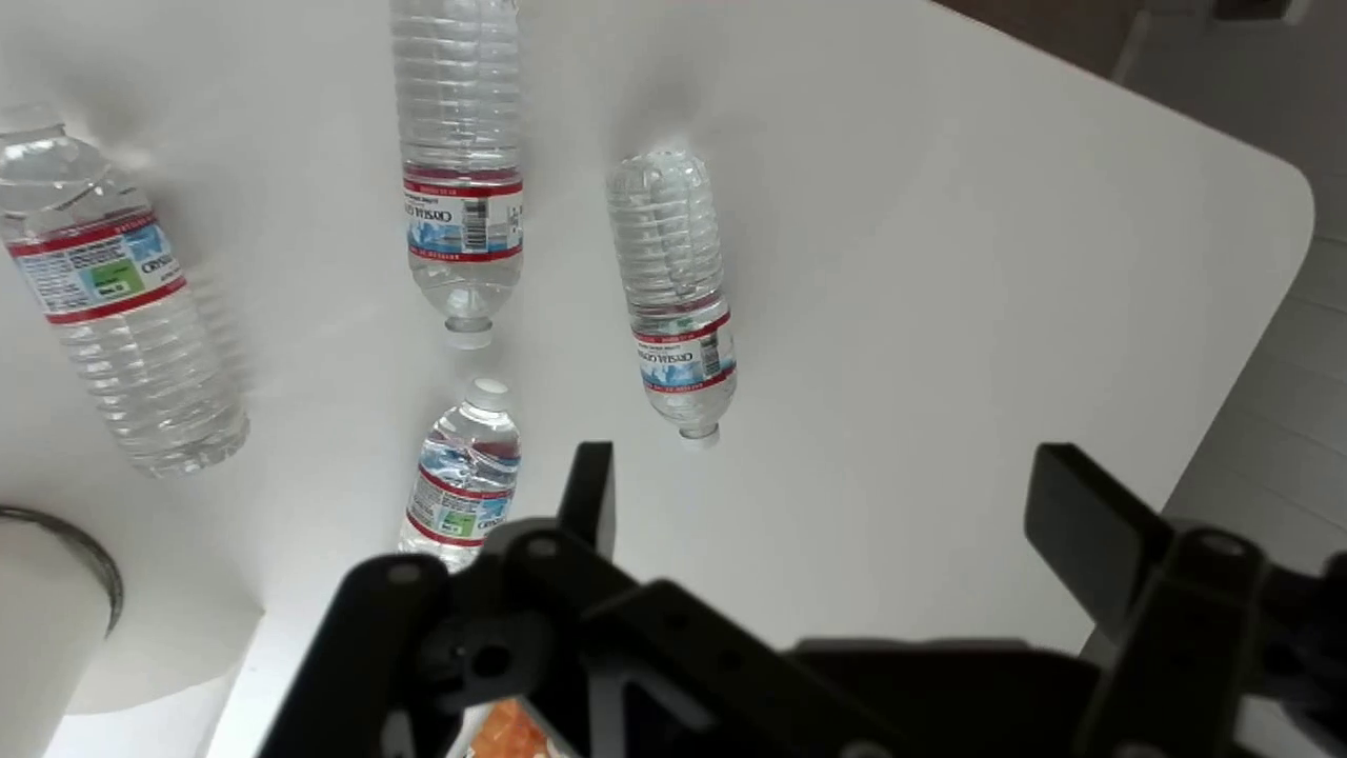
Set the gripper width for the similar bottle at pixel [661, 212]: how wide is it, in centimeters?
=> 5.9
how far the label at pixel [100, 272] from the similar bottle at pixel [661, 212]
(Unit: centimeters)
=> 28.6
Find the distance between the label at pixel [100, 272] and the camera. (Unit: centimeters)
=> 38.1
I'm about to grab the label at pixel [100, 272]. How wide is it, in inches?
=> 1.6
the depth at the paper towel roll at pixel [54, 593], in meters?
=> 0.457
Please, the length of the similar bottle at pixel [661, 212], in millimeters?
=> 203
